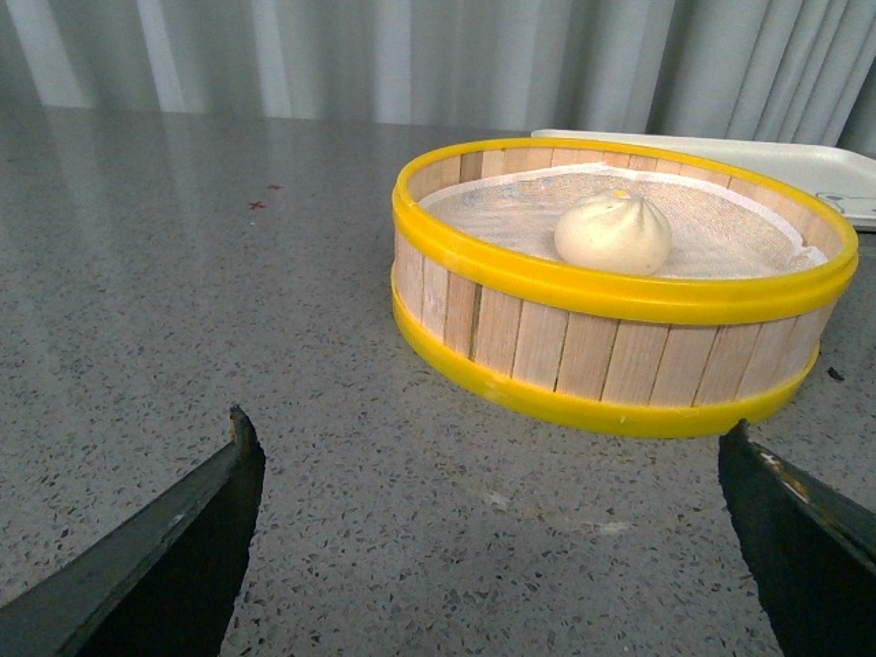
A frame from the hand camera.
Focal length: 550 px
**Holding the gripper still, which way must the cream-white pleated bun be shifted, right or left as the camera sees it, to end up at the gripper?**
left

**Would taping a card over the left half of the image leave the cream-white pleated bun mostly uncovered?**
yes

